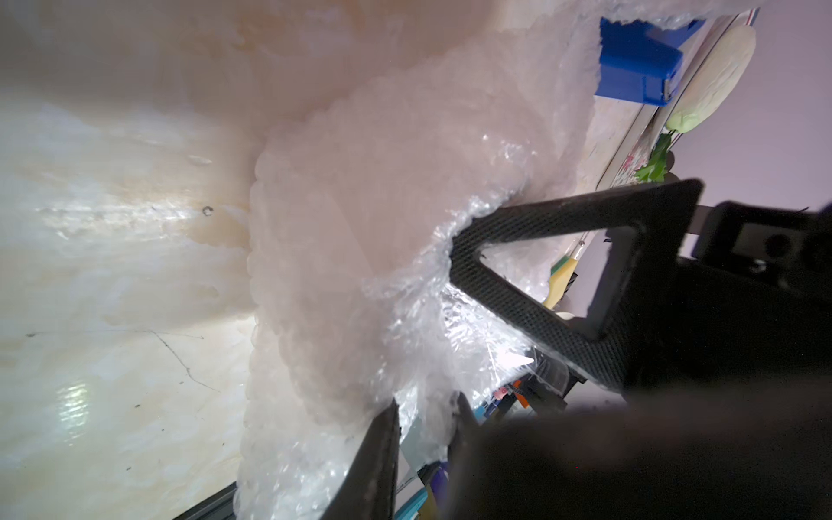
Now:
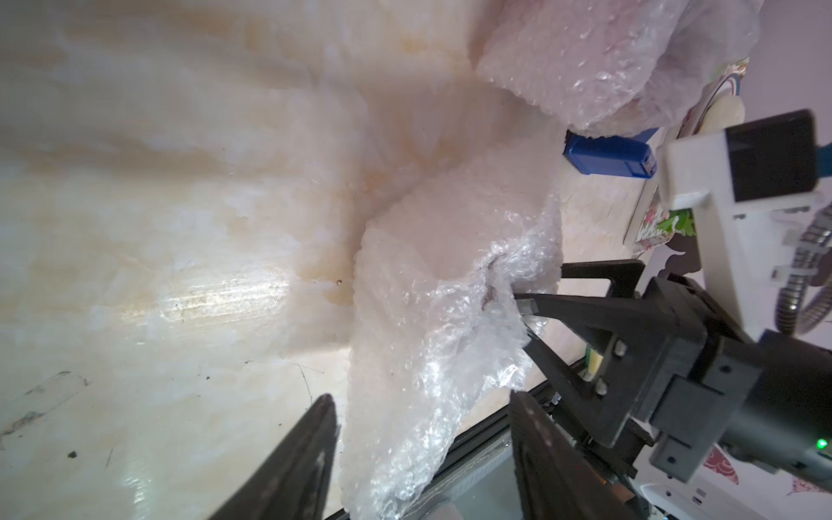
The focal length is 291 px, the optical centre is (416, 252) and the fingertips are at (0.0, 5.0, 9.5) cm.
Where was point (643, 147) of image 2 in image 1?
[673, 54]
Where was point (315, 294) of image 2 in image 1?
[158, 227]
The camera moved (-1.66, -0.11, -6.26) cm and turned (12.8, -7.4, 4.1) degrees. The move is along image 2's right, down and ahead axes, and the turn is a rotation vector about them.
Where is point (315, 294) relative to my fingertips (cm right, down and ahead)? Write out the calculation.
Same point in image 1: (158, 227)
Lens distortion: small
Corrected for the turn = (158, 227) rotated by (-12.8, 7.4, -4.1) degrees = (217, 307)
Parallax in x = 217 − 315 = -98 px
Pixels from centre = 217 − 416 = -199 px
Depth = (focal length × move right − pixels from centre × move ahead) / parallax = (291 × (-1.66) − (-199) × (-6.26)) / (-98) = (-483.06 − 1245.74) / (-98) = -1728.8 / (-98) = 17.6 cm
Right of the camera ≈ -6.2 cm
Down from the camera ≈ 2.3 cm
From the fingertips = (right, down, depth) − fingertips = (-6.2, 2.3, 17.6) − (0.0, 5.0, 9.5) = (-6.2, -2.7, 8.1) cm
Between the fingers? no
